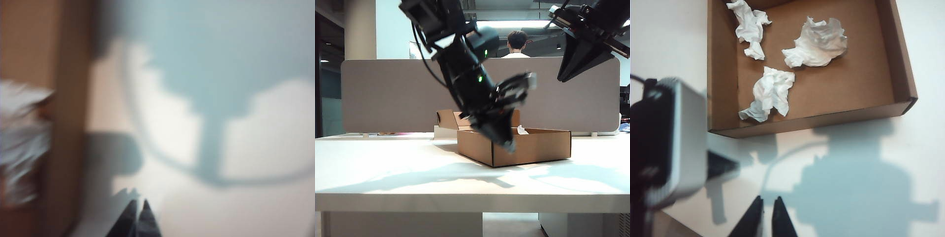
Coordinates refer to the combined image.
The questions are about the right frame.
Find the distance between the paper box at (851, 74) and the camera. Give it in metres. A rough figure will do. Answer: It's about 0.27 m away.
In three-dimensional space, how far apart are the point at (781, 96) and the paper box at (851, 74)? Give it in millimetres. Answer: 87 mm or so.
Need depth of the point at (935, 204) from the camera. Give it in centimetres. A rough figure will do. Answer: 22 cm, roughly.
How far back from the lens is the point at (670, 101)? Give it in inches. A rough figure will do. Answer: I'd say 5 in.
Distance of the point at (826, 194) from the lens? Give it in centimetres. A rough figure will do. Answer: Estimated at 25 cm.
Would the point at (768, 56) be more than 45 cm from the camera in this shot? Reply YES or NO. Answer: NO
